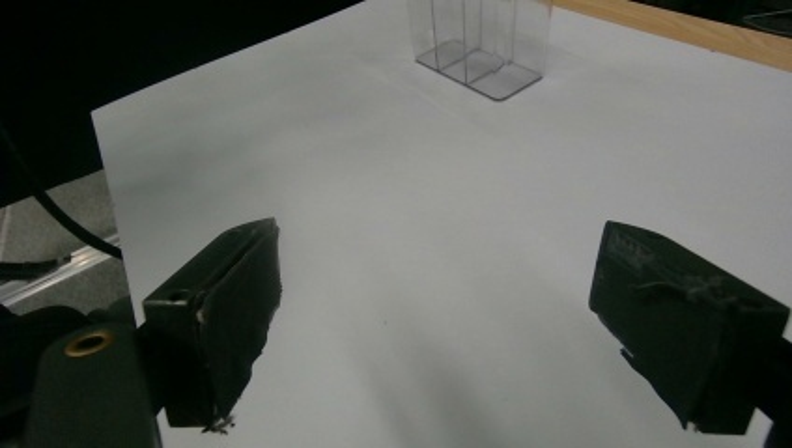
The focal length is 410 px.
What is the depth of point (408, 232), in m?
0.270
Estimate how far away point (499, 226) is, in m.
0.261
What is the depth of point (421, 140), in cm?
33.3
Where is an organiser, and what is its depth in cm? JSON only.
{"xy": [480, 43], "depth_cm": 33.7}
